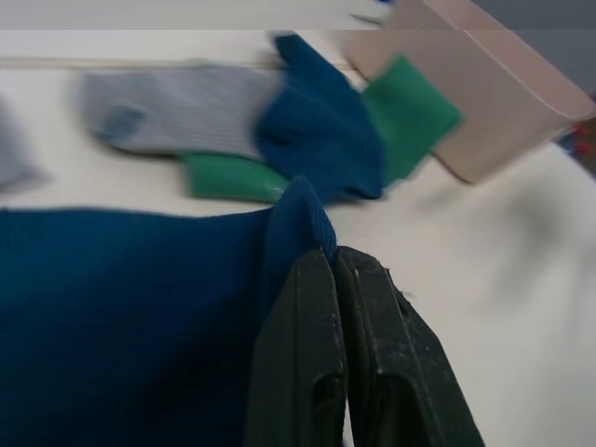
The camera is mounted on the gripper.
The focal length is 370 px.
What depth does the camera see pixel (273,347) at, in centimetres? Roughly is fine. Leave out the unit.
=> 6
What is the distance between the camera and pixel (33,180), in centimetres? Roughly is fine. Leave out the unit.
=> 18
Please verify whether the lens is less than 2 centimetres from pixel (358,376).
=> no
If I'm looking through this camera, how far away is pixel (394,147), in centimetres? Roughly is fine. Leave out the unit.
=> 29
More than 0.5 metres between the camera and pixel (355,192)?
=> no
